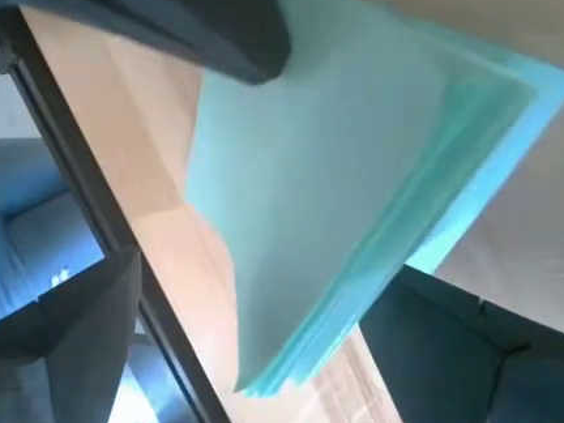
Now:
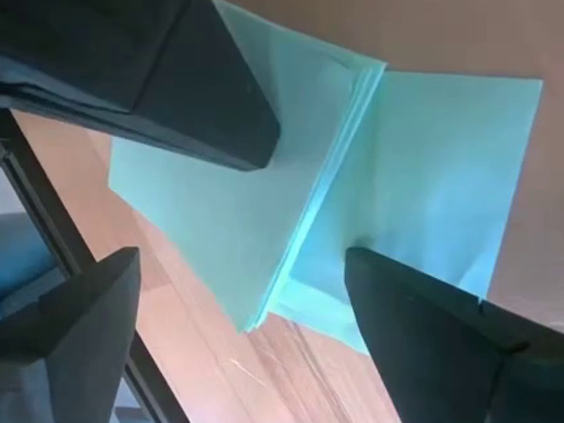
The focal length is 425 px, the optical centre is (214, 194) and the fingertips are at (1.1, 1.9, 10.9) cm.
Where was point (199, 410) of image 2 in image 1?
[204, 338]
